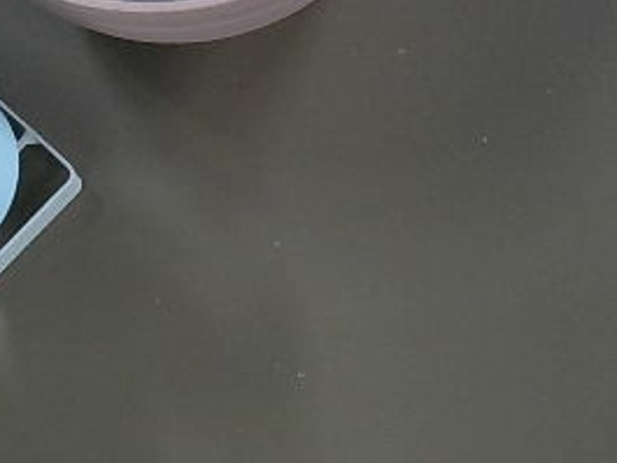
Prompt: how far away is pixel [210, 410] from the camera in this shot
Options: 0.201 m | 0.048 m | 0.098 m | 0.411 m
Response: 0.411 m

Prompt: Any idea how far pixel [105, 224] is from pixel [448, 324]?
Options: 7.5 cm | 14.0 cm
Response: 14.0 cm

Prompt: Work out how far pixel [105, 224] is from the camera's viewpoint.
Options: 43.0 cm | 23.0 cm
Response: 43.0 cm

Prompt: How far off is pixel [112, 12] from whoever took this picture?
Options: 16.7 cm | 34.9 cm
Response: 34.9 cm

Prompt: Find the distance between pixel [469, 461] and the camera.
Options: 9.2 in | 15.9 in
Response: 15.9 in

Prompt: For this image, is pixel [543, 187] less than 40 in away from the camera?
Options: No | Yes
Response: Yes

